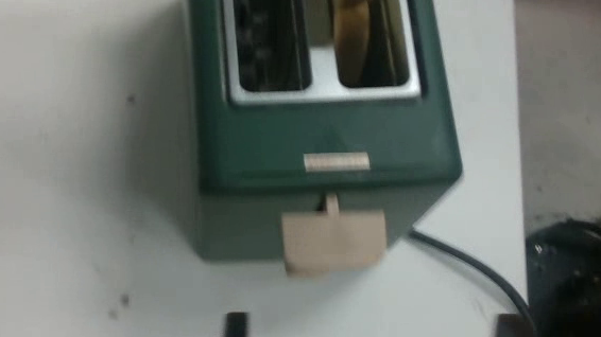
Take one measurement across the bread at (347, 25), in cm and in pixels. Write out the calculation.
True size ≈ 1.7 cm
Opposite edges: (333, 25), (370, 25)
Size in pixels = 370 − 333 = 37 px
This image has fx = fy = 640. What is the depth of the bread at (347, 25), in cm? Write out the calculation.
Distance = focal length × true size / size in pixels = 640 × 1.7 / 37 = 29.4 cm
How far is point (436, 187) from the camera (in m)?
0.306
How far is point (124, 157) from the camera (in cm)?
44.4
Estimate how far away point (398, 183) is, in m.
0.301
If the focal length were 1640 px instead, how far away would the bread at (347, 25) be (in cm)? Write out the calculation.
Distance = focal length × true size / size in pixels = 1640 × 1.7 / 37 = 75.4 cm
